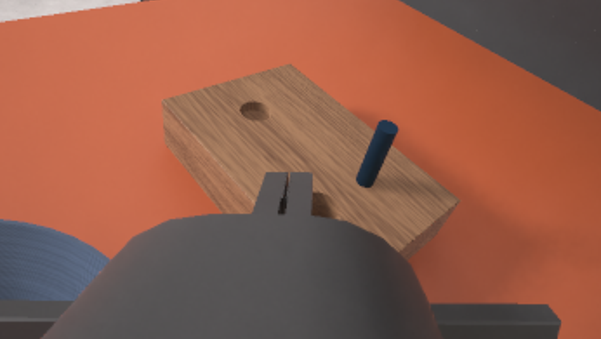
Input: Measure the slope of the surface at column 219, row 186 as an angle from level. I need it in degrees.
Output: around 90 deg
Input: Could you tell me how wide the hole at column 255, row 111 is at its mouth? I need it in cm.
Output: around 2 centimetres
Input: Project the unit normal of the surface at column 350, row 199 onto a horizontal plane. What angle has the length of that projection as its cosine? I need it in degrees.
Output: around 90 deg
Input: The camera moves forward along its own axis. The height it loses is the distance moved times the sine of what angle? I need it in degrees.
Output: around 45 deg
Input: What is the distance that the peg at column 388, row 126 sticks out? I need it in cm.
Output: around 5 centimetres
